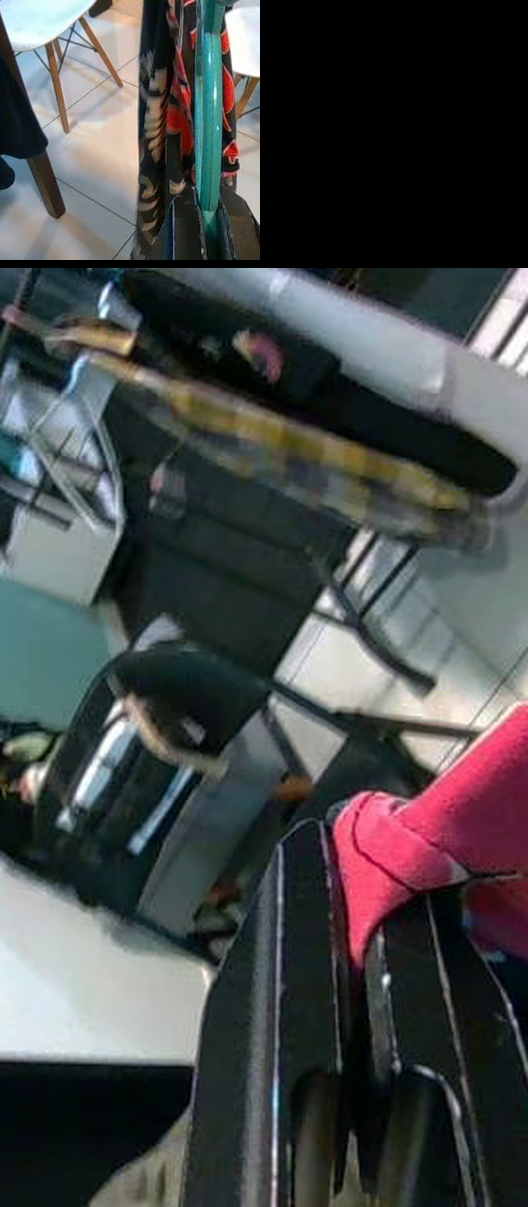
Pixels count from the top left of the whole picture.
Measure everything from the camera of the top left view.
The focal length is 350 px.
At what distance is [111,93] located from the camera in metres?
1.433

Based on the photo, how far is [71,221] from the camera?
3.455 feet

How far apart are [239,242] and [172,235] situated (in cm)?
1.4

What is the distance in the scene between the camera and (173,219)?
0.079 m

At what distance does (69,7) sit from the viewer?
3.670ft

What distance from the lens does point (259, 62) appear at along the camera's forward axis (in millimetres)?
920

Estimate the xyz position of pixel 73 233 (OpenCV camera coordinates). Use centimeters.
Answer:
(-15.9, 29.6, 102.6)

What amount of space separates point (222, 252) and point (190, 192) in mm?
18

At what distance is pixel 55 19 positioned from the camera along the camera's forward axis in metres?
1.093

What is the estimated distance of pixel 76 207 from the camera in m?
1.087

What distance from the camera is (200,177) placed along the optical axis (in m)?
0.085

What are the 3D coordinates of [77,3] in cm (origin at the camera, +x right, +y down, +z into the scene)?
(-15.4, -38.1, 112.1)

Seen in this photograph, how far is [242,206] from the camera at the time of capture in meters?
0.082

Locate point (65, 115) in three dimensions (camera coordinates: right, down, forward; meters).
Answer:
(-0.222, -0.050, 1.297)
